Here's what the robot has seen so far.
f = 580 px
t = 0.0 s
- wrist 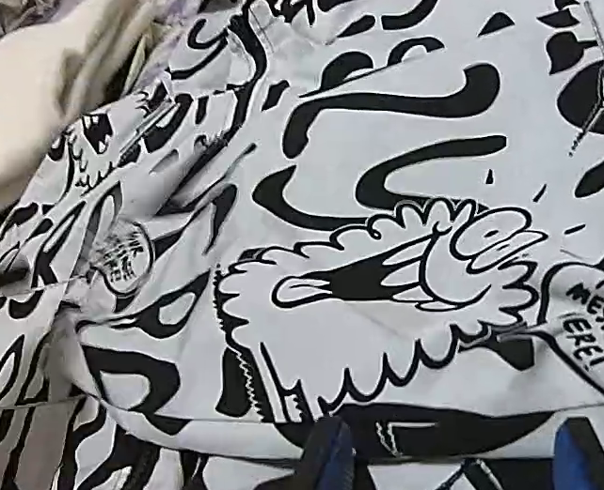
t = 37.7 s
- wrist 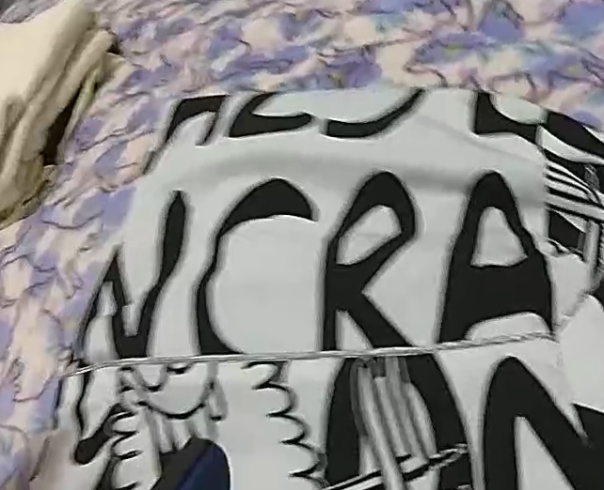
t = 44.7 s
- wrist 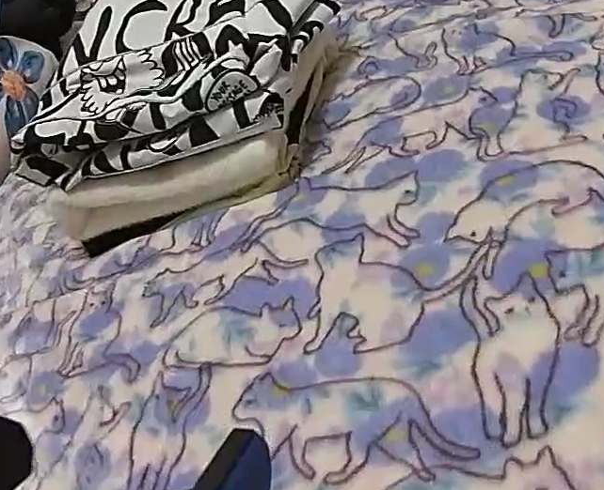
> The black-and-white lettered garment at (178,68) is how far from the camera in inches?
21.6in
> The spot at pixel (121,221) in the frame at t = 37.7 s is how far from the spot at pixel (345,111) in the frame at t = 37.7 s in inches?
9.1in
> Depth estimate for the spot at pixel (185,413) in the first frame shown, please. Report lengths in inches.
8.9in
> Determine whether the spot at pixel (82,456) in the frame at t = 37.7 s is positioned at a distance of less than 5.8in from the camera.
no
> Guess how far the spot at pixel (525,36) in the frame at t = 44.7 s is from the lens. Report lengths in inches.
20.5in
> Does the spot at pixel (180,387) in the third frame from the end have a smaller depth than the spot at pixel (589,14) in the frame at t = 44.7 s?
yes
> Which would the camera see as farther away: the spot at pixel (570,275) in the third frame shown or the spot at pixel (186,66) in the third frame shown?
the spot at pixel (186,66) in the third frame shown
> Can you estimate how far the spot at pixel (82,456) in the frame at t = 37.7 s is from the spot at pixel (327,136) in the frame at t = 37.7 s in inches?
8.1in
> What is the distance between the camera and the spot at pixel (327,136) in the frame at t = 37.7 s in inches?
11.0in
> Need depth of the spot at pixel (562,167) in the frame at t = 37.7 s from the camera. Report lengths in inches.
9.5in
